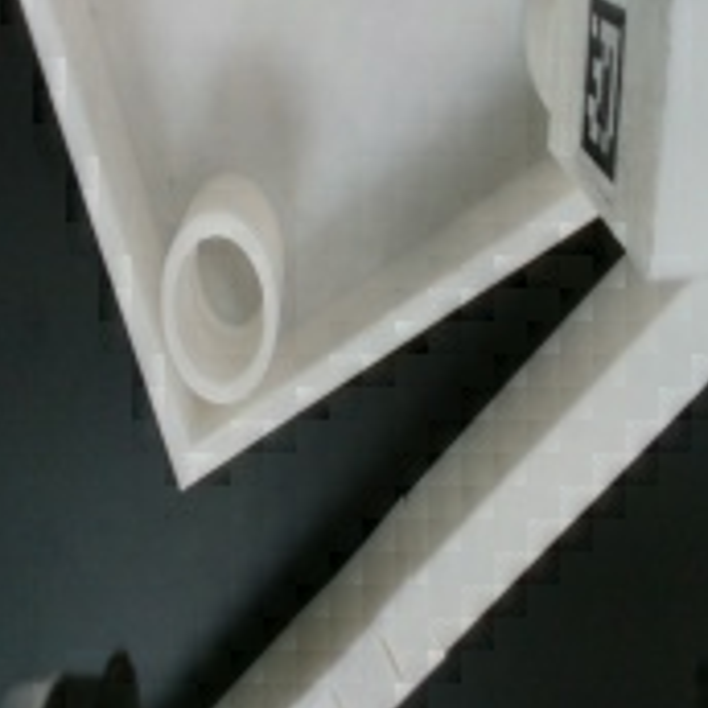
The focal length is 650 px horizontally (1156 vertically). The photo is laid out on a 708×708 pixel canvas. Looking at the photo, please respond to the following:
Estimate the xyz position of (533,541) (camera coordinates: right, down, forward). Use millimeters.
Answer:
(57, 33, 204)

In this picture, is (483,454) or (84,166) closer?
(84,166)

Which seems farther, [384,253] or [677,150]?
[384,253]

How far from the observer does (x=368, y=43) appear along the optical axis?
0.655 ft

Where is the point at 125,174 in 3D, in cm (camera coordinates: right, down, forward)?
(-6.7, -3.0, 19.4)

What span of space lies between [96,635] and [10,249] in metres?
0.086

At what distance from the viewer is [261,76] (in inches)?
7.90

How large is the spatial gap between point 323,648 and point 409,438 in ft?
0.167

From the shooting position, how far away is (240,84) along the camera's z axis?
0.659 ft

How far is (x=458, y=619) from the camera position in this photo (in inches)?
8.26

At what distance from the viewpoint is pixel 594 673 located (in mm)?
254

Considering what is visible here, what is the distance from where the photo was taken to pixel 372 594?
21.9 centimetres

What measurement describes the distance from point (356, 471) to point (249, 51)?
8.8 cm

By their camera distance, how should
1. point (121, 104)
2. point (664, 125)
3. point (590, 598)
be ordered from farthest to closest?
1. point (590, 598)
2. point (121, 104)
3. point (664, 125)

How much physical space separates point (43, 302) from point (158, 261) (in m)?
0.043

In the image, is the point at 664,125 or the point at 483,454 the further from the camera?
the point at 483,454

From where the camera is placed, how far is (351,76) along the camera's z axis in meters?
0.201

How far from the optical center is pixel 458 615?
20.9 cm

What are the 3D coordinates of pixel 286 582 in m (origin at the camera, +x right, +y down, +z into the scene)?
(-0.025, 0.048, 0.241)

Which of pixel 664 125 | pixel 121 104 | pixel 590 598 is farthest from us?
pixel 590 598

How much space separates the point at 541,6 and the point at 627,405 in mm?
73

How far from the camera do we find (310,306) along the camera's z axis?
21.5 centimetres

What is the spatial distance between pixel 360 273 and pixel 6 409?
4.84 inches
